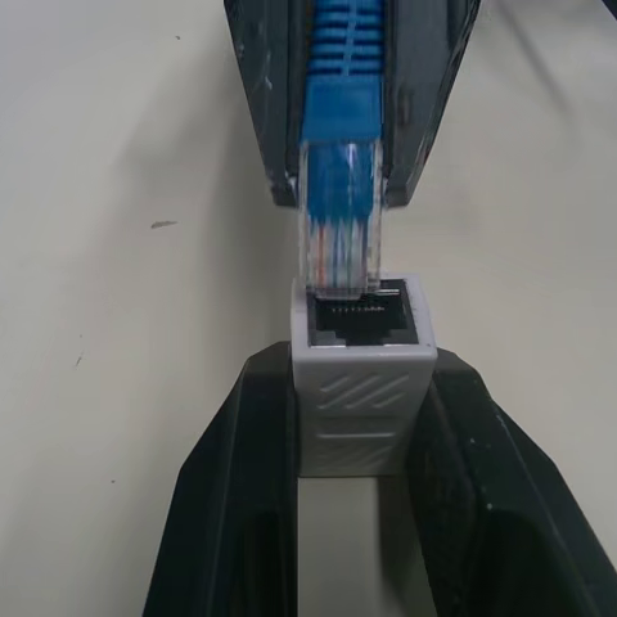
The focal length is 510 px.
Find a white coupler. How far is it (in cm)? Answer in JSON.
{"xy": [361, 372], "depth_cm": 7.1}
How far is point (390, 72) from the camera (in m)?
0.068
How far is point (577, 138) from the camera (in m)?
0.171
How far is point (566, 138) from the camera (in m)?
0.171
